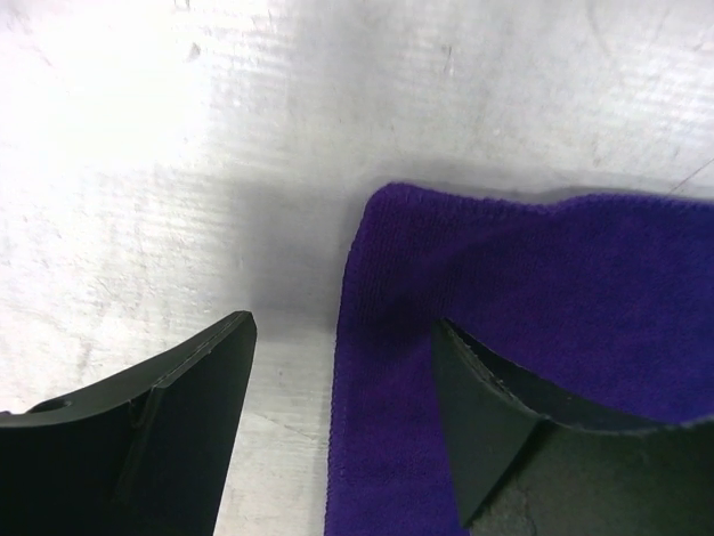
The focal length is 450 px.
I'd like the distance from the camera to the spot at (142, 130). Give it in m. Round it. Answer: About 0.13 meters from the camera.
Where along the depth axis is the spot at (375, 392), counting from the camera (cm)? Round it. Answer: It's roughly 17 centimeters from the lens.
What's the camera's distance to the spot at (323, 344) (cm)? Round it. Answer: The depth is 17 centimeters.
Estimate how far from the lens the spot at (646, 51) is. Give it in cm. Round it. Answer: Depth: 13 centimeters.
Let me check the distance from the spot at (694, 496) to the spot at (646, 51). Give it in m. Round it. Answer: ~0.13 meters
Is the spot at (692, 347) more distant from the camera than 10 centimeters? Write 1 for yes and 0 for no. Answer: 1
